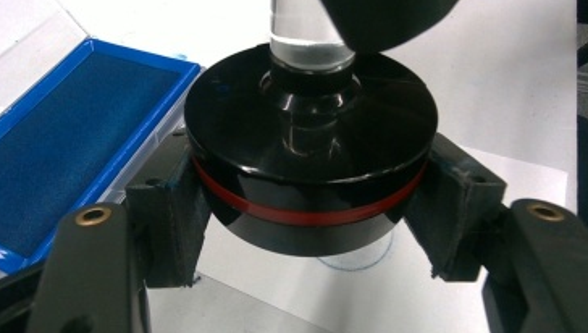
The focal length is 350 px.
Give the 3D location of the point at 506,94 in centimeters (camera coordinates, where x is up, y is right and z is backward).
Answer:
(3.9, 11.6, -19.4)

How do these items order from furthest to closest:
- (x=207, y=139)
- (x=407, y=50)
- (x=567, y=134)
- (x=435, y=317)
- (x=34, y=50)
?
(x=34, y=50) → (x=407, y=50) → (x=567, y=134) → (x=435, y=317) → (x=207, y=139)

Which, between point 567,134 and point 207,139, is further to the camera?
point 567,134

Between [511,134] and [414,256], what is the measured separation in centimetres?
8.6

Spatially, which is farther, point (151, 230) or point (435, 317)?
point (435, 317)

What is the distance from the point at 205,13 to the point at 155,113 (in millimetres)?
112

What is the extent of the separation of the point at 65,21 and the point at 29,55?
40 millimetres

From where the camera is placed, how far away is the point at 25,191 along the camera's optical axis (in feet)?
0.52

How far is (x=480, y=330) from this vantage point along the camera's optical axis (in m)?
0.13

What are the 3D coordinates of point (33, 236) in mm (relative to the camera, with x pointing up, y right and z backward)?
(-30, -111, -144)

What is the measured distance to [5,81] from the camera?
224 millimetres

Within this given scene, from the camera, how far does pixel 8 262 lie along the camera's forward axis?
13.6cm

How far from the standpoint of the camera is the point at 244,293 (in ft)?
0.46

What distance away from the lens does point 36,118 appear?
0.603ft

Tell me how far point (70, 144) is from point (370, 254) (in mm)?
154

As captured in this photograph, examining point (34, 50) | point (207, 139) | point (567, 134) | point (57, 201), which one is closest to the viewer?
point (207, 139)

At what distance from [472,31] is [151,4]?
0.751 feet

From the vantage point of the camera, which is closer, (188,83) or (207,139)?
(207,139)

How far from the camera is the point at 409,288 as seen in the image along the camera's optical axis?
0.14 metres

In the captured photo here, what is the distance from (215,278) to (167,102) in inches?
3.79

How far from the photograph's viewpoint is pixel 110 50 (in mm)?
210

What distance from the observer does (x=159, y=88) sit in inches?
7.54

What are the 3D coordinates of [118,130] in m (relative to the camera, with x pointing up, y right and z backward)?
(0.018, -0.089, -0.176)
